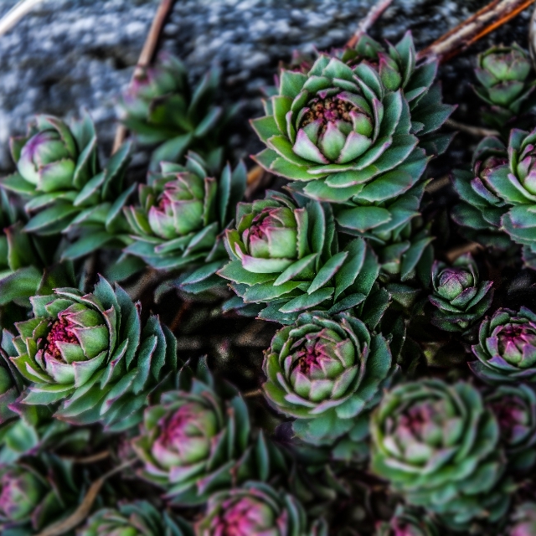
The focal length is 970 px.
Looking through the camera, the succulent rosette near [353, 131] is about 10.6 inches away.
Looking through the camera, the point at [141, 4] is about 15.3 inches away.
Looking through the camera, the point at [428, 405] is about 9.3 inches away.
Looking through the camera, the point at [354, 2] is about 14.7 inches away.
